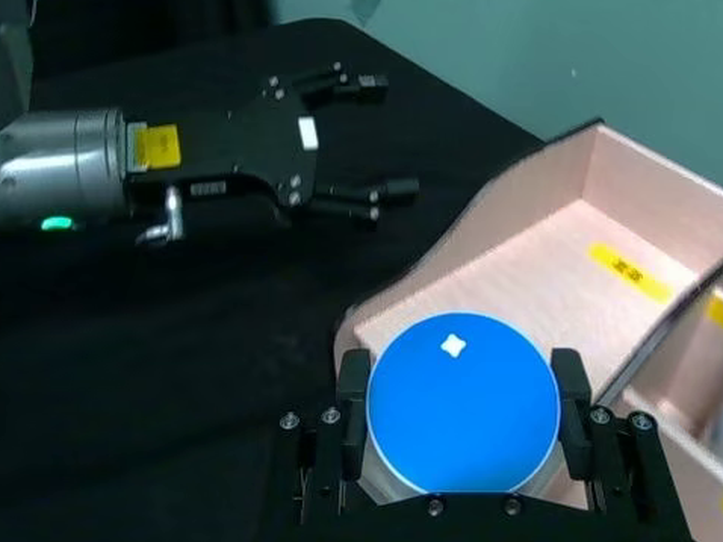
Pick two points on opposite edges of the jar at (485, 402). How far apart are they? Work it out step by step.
True span ≈ 4.6 cm
Edge pixels: (368, 402), (558, 402)
Apparent span = 558 − 368 = 190 px
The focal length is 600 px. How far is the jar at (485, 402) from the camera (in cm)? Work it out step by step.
Distance from the camera = focal length × true span / apparent span = 600 × 4.6 / 190 = 14.5 cm
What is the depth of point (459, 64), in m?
0.660
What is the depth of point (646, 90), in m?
0.480
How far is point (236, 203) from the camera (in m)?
0.490
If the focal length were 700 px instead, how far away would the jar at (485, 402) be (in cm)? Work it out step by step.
Distance from the camera = focal length × true span / apparent span = 700 × 4.6 / 190 = 16.9 cm
